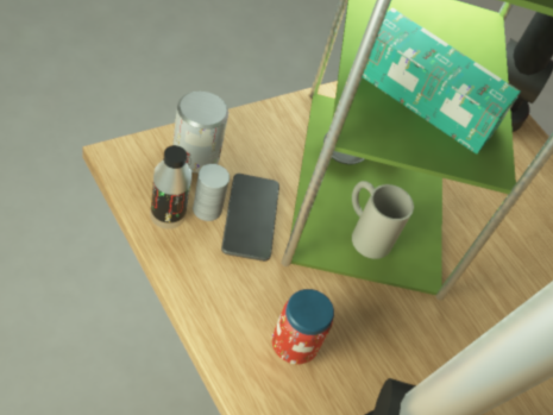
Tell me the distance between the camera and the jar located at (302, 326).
about 35.8 inches
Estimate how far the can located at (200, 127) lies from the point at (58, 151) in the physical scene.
about 49.3 inches
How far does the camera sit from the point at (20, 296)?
about 75.1 inches
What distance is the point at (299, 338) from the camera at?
about 36.3 inches
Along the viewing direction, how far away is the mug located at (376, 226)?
about 41.2 inches
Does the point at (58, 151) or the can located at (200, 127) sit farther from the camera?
the point at (58, 151)
